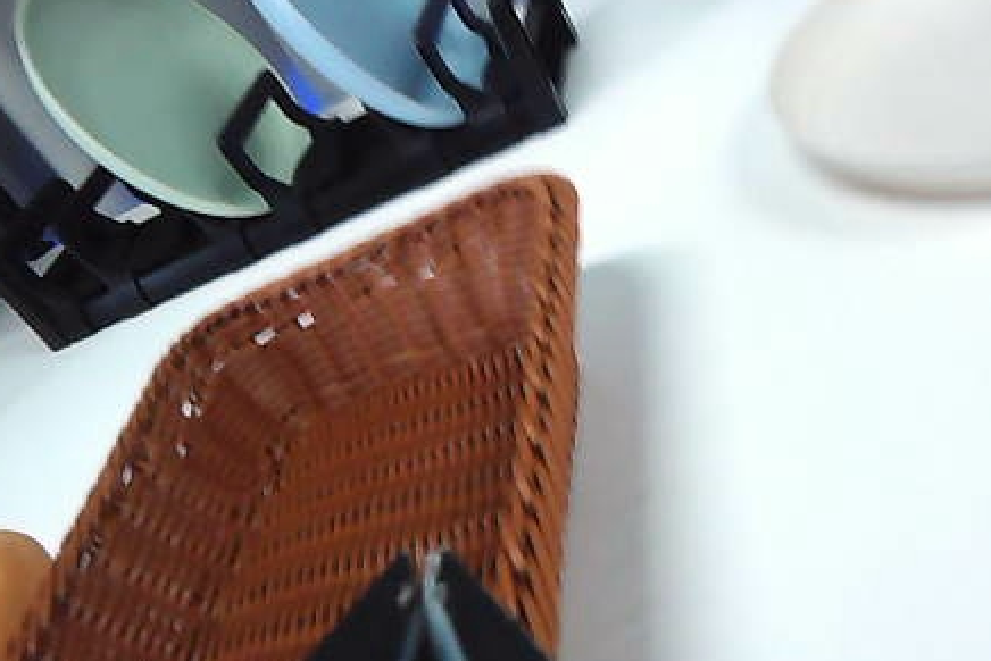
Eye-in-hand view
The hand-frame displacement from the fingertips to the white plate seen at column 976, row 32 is 22.1 centimetres right, 5.4 centimetres up and 33.2 centimetres forward.
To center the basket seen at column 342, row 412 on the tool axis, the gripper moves 3.6 centimetres left and 9.8 centimetres down.
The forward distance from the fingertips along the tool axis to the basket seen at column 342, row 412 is 30.0 centimetres.
